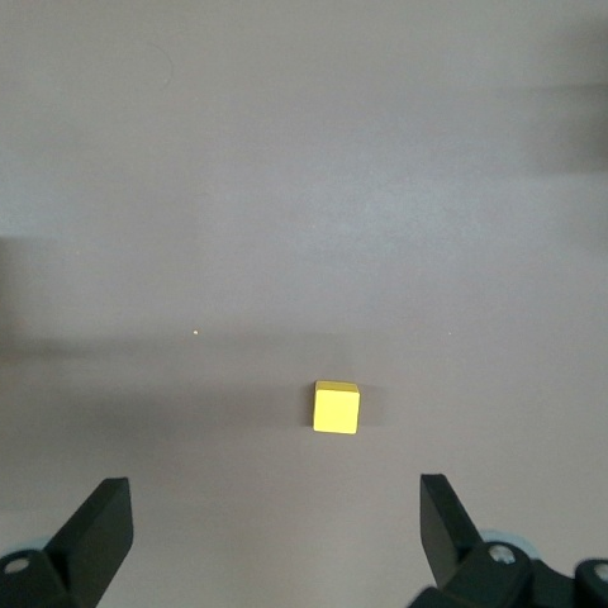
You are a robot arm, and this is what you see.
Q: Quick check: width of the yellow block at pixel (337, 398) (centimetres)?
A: 4.7 cm
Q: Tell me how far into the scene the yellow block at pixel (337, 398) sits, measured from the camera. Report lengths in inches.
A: 21.8 in
